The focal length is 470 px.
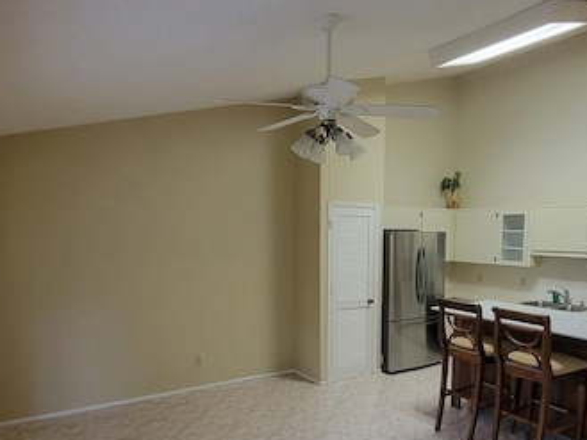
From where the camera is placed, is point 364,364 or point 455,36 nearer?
point 455,36

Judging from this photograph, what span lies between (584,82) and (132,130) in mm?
4372

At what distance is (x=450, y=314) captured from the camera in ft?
11.3

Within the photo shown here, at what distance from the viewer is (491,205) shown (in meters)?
5.50

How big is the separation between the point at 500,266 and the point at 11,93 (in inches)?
191

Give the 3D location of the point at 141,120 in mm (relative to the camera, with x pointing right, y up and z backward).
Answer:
(-1260, 829, -4580)

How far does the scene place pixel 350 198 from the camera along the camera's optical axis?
16.1ft

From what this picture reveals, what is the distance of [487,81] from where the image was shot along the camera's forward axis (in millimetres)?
5681

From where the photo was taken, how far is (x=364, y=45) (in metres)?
3.51

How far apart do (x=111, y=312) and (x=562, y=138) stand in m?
4.79

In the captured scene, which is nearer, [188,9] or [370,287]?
[188,9]

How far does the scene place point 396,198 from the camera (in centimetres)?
565

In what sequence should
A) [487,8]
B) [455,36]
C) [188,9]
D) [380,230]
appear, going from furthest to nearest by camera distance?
[380,230] > [455,36] > [487,8] > [188,9]

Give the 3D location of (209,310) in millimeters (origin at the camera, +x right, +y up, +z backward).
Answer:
(-786, -939, -4827)

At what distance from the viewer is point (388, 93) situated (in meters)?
5.54

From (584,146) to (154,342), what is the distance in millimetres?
4679

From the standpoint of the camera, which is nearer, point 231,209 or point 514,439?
point 514,439

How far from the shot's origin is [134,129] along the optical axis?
4.55 metres

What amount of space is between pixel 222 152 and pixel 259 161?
39cm

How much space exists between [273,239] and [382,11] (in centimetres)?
281

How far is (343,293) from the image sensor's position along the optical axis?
4.88 metres

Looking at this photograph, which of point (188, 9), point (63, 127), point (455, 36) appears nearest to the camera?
point (188, 9)

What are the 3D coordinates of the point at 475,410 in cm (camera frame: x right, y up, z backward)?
(137, -143, -319)
